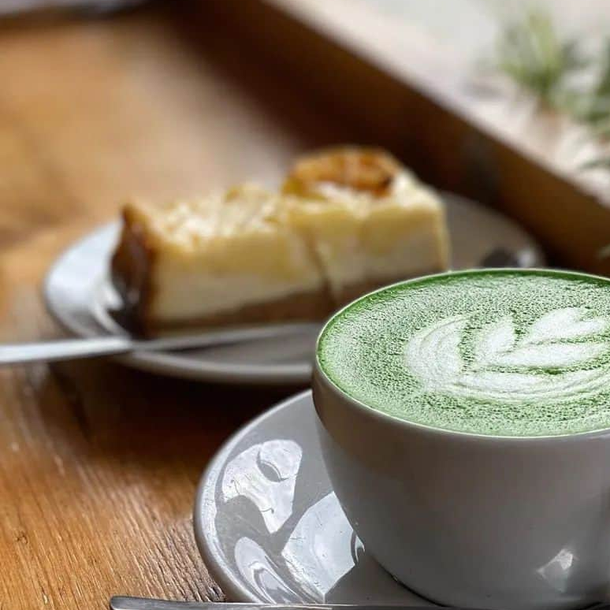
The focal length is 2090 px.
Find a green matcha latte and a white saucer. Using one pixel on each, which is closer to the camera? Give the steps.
Green matcha latte: at (515, 353), depth ≈ 49.3 cm
White saucer: at (252, 359), depth ≈ 62.8 cm
Compare the depths: 49.3 < 62.8
Answer: green matcha latte
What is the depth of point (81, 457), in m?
0.601
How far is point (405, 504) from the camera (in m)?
0.473
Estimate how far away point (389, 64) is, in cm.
87.2
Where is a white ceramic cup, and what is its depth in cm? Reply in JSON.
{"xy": [533, 503], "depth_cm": 46.1}
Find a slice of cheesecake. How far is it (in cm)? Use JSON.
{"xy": [278, 247], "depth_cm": 65.0}
